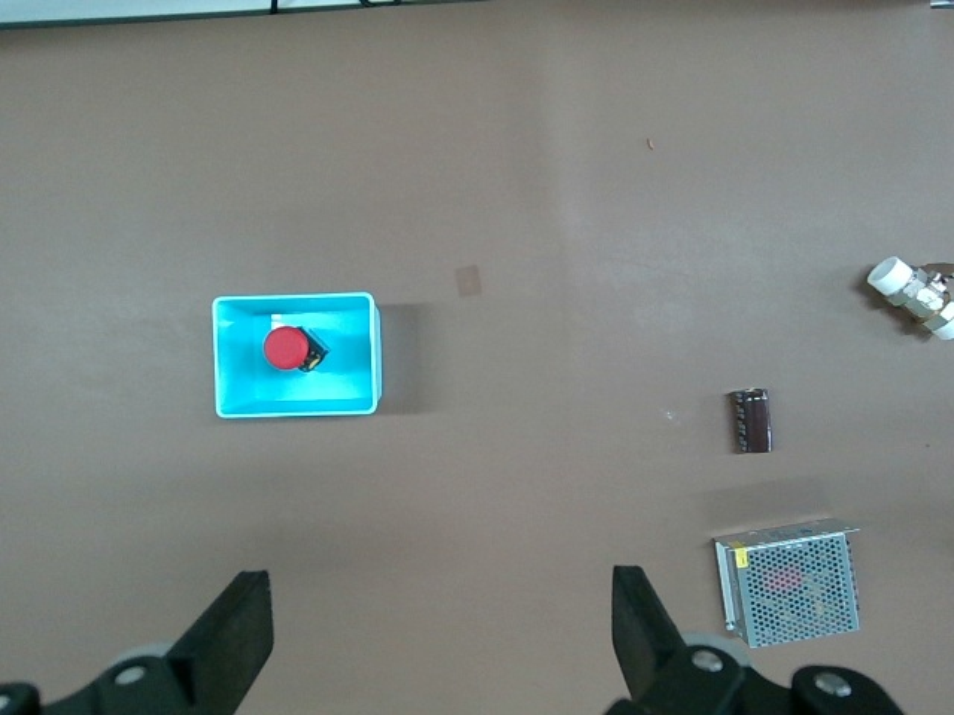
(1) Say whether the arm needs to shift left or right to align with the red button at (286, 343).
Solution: For alignment with the red button at (286, 343), the direction of travel is left.
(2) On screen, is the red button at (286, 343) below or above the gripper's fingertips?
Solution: In the frame, the red button at (286, 343) is above the gripper's fingertips.
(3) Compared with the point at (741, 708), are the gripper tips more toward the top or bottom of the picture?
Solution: The gripper tips are closer to the top edge than the point at (741, 708).
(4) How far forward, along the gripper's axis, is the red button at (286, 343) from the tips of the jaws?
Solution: Along the tool axis, the red button at (286, 343) sits beyond the tool tip by 33.9 cm.
